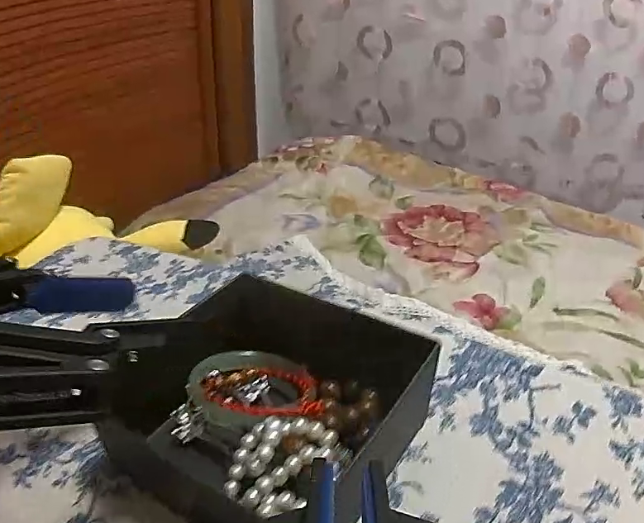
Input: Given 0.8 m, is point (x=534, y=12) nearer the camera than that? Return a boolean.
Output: false
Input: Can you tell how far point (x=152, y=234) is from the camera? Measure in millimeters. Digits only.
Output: 738
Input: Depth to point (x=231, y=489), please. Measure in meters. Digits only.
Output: 0.203
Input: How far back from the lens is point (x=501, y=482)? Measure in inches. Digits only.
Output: 9.1
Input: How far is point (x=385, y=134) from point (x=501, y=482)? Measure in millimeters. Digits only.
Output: 2049
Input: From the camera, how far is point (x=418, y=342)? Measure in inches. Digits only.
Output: 9.8
